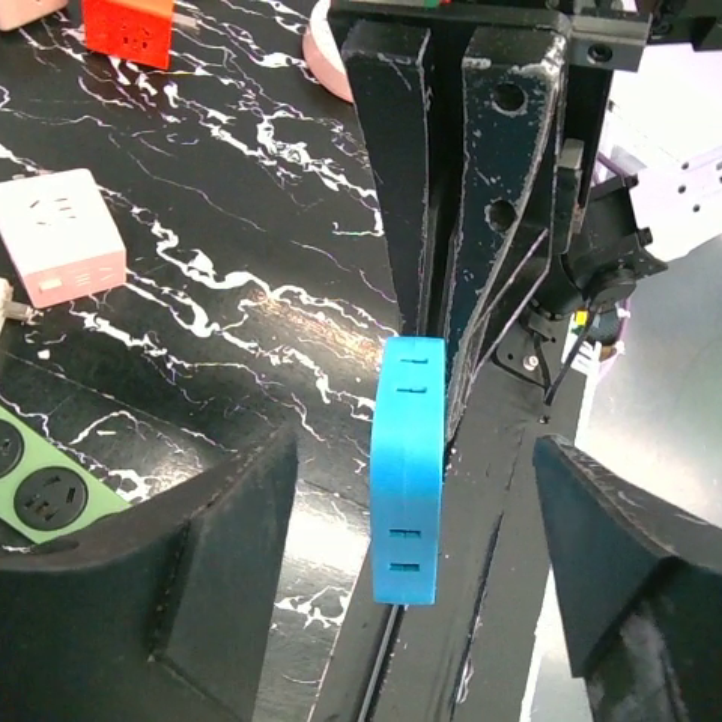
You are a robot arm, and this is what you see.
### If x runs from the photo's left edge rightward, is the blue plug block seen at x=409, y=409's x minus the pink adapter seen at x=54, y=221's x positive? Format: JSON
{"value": "yes"}

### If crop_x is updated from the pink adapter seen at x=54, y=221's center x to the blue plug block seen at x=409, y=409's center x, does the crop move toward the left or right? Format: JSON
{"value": "right"}

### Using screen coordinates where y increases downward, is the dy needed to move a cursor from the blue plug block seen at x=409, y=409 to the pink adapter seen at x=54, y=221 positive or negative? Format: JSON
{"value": "negative"}

